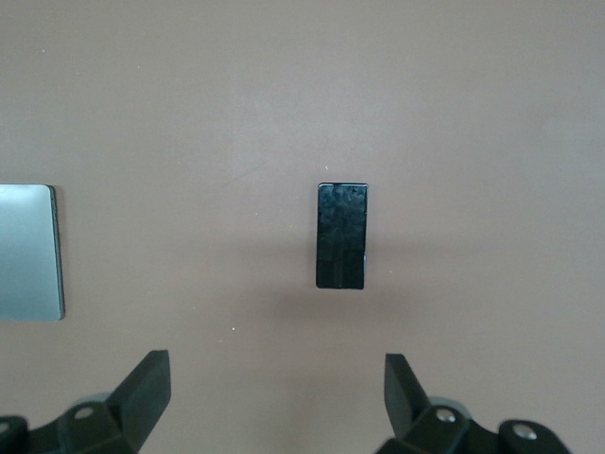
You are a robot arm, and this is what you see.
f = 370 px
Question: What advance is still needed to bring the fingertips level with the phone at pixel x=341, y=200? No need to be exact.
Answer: About 38 centimetres

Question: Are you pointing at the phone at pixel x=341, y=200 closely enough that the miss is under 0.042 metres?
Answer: No

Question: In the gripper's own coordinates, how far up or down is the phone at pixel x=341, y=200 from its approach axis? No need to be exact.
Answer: Up by 6 centimetres

